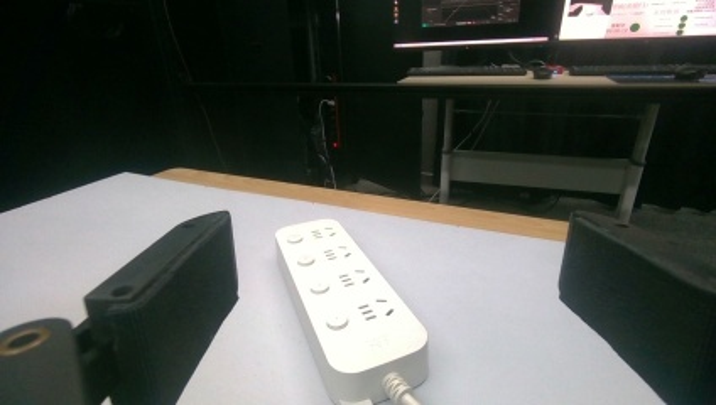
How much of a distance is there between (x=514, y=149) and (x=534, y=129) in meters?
0.151

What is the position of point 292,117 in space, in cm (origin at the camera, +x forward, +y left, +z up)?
(171.5, 30.2, 39.7)

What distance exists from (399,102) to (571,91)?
117.4 centimetres

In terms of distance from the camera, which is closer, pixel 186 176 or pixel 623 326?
pixel 623 326

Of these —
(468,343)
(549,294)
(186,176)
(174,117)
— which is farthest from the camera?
(174,117)

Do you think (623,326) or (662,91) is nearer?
(623,326)

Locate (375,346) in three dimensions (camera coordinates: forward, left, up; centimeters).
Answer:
(23.1, -1.1, -9.1)

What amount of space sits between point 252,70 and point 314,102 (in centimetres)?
47.4

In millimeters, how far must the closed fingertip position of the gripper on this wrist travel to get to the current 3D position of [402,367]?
150

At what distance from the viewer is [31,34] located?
1.034 m

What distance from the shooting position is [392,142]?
2181mm

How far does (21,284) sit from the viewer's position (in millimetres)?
357

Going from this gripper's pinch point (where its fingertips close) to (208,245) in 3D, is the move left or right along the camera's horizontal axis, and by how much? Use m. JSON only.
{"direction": "left", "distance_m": 0.041}

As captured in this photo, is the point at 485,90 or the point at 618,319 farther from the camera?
the point at 485,90

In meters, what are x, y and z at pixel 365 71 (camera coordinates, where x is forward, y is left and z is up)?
(2.109, -0.046, 0.751)

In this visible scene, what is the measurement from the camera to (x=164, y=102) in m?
1.375

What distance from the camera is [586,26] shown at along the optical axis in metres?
1.385

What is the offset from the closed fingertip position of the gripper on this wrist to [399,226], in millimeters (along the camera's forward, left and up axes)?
(334, -42, -24)

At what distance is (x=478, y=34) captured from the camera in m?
1.527

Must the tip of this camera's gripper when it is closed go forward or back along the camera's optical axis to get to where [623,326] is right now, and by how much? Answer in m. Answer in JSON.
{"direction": "back", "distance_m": 0.041}

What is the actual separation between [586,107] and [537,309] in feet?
6.440

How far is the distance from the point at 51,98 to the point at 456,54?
1.547 metres

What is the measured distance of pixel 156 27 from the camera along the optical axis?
4.286 ft

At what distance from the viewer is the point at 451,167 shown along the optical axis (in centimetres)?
184.2

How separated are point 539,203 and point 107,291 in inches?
90.92

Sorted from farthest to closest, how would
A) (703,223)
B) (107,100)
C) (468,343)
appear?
(703,223), (107,100), (468,343)

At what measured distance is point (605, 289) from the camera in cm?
7.6
